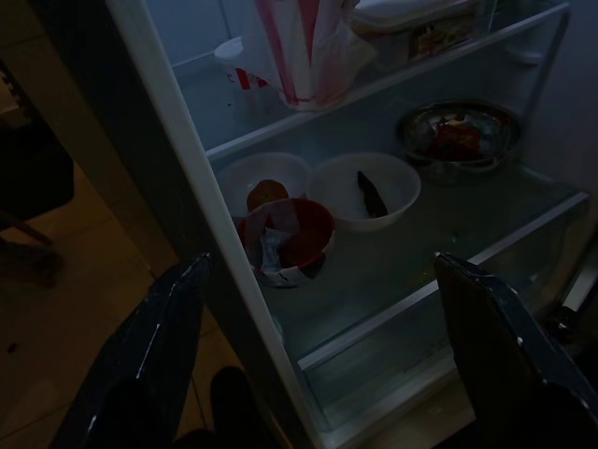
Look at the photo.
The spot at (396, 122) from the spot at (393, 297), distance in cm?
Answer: 28.8 cm
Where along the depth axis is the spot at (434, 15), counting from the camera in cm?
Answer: 35.6 cm
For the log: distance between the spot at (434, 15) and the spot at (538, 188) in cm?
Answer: 33.8 cm
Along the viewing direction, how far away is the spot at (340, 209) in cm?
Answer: 55.0 cm
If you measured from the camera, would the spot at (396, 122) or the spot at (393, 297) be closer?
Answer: the spot at (393, 297)
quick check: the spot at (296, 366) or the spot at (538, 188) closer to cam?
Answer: the spot at (296, 366)
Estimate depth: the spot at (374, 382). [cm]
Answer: 57.1 cm
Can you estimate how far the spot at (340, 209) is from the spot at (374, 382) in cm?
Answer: 26.8 cm
